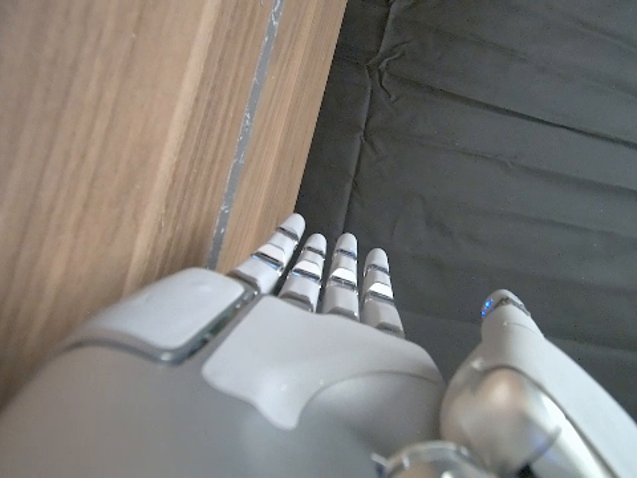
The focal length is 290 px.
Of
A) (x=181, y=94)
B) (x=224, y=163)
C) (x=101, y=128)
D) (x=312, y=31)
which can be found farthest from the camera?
(x=312, y=31)

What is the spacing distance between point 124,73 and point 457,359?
22.27 inches

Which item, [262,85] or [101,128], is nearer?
[101,128]

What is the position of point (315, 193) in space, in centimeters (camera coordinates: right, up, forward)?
(-0.2, 7.6, 54.6)

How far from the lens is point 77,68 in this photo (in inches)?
4.39

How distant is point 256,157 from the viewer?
0.929 ft

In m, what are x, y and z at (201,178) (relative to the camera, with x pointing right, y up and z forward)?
(-0.071, 0.035, 0.202)

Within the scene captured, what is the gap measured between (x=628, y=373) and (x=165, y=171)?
78.0 centimetres

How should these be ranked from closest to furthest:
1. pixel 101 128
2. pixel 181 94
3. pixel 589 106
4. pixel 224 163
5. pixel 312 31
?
1. pixel 101 128
2. pixel 181 94
3. pixel 224 163
4. pixel 312 31
5. pixel 589 106

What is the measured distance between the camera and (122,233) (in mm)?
149

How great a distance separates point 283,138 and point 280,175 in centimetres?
4.2

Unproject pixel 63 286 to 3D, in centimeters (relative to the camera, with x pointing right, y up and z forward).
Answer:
(-9.3, -1.7, 12.6)

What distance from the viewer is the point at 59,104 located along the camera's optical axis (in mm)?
109

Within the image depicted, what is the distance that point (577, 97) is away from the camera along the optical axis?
49.4cm

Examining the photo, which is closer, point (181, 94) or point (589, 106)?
point (181, 94)

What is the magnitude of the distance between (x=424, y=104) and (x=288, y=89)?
0.315m

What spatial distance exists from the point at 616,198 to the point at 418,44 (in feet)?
1.518

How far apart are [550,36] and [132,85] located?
696mm

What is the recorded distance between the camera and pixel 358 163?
1.769 feet

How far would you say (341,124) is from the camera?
545 mm

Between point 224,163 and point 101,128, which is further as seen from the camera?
point 224,163

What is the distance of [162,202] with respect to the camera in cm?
17.0

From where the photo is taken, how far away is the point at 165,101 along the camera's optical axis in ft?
0.504
